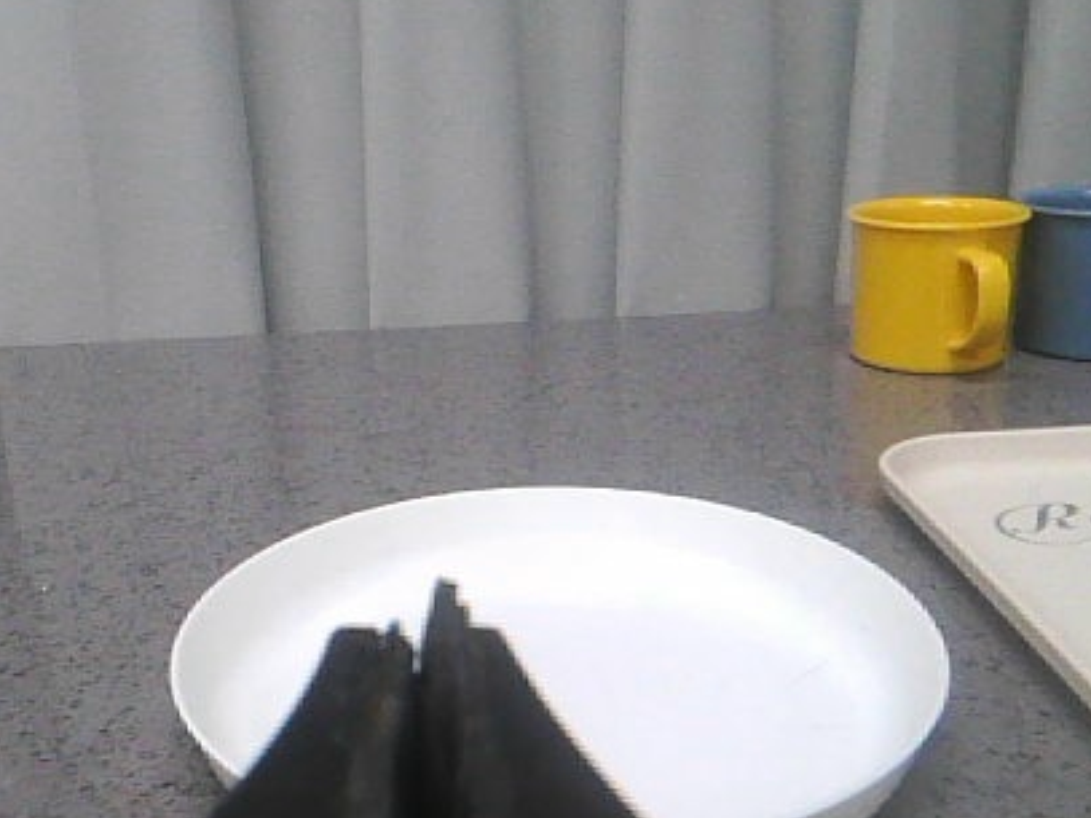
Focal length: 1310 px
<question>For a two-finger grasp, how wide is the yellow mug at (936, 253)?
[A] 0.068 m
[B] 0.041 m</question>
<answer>[A] 0.068 m</answer>
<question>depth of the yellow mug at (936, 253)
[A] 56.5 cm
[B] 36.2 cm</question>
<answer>[A] 56.5 cm</answer>
